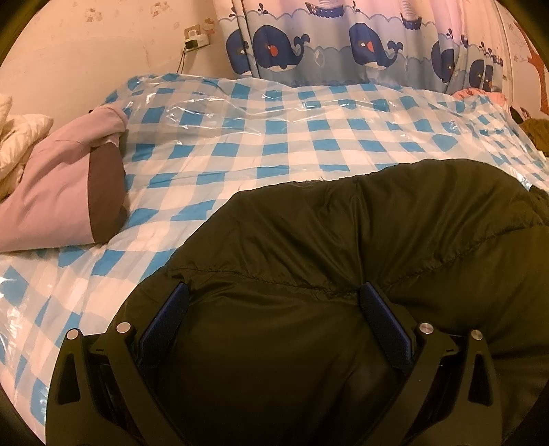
- Which is nearest the camera out of pixel 359,354 and pixel 349,294? Answer in a sentence.
- Pretty sure it's pixel 359,354.
- What depth does the camera see pixel 138,195 at? Roughly is fine. Tell me briefly.
- Somewhere near 361 millimeters.
- whats closer to the camera pixel 228,188 or pixel 149,356
Answer in a sentence.
- That would be pixel 149,356.
- Are the camera and pixel 290,234 separated by more than 60 millimeters? True or false?
- true
